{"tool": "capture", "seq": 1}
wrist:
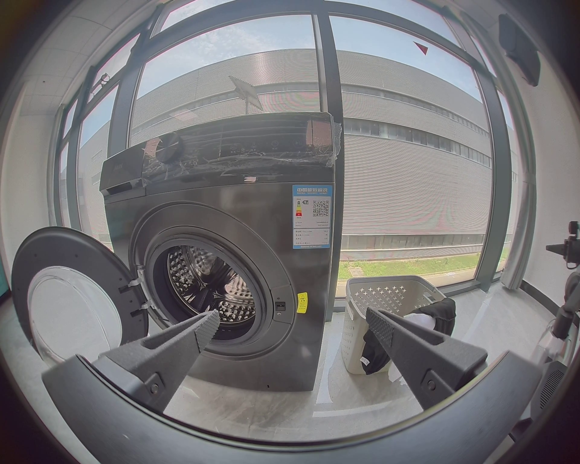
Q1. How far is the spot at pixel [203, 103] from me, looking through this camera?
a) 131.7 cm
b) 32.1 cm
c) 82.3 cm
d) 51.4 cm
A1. c

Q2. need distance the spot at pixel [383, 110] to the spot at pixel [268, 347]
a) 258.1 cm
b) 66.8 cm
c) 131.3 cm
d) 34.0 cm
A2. c

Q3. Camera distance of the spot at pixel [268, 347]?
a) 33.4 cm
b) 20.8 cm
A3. a

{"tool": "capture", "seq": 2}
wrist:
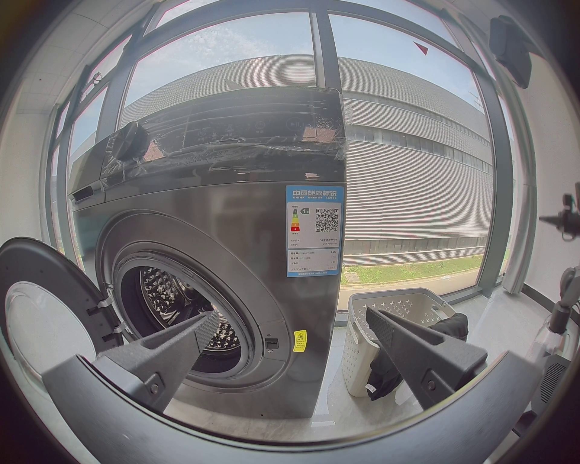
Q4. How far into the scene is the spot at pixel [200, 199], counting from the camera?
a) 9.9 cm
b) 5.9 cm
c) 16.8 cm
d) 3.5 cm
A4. c

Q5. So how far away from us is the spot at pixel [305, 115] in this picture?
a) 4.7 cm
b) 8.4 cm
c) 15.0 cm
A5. c

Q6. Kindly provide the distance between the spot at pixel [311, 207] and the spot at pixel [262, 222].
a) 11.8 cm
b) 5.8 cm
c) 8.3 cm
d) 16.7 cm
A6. b

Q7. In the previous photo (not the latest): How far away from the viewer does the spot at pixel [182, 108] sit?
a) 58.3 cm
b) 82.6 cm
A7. b

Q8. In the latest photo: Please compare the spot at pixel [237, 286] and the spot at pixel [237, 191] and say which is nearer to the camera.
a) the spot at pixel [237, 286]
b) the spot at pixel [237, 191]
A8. b

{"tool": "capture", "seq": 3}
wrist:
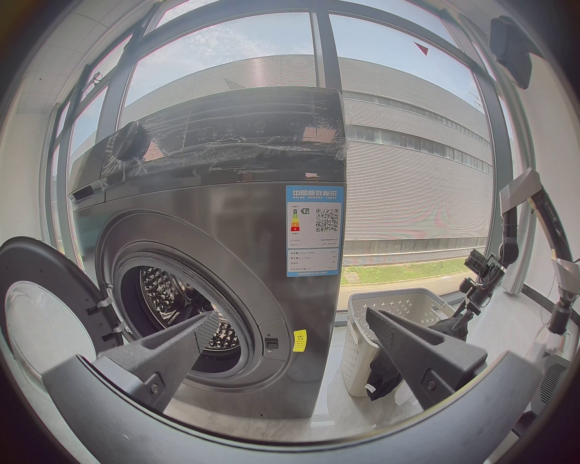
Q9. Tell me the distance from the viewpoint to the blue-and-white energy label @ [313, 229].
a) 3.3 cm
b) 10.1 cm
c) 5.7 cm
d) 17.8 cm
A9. d

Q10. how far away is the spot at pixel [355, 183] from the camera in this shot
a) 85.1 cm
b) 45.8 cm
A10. a

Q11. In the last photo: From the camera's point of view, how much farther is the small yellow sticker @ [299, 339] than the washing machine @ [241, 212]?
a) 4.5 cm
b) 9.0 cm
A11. a

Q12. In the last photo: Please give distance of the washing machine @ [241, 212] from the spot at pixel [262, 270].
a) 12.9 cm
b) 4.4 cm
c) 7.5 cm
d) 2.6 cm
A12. c

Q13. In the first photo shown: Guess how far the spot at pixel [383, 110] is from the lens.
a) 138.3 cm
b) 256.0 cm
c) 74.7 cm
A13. c

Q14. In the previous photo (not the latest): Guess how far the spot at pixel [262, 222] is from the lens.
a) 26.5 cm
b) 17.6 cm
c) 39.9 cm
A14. b

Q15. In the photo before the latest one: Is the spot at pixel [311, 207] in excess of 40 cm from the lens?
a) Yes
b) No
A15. b

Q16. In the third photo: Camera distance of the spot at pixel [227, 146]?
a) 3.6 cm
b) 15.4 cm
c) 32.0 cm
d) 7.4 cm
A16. b

